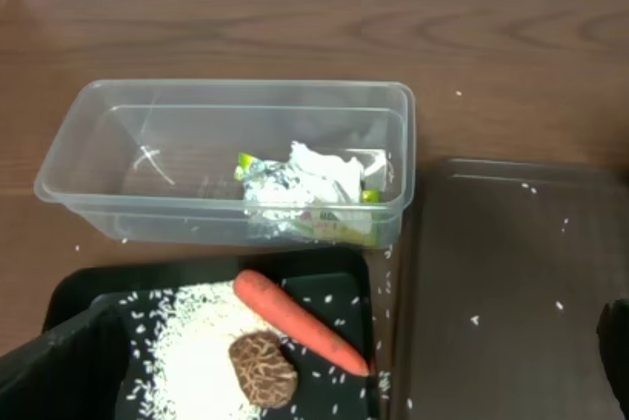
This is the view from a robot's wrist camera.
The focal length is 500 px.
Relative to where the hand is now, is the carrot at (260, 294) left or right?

Left

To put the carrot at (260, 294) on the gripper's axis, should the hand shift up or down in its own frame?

Down

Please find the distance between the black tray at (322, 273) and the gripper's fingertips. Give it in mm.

Around 371 millimetres

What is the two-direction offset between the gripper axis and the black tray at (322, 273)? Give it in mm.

39 millimetres to the left, 228 millimetres down

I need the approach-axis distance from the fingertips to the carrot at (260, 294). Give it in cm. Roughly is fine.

Around 25 centimetres

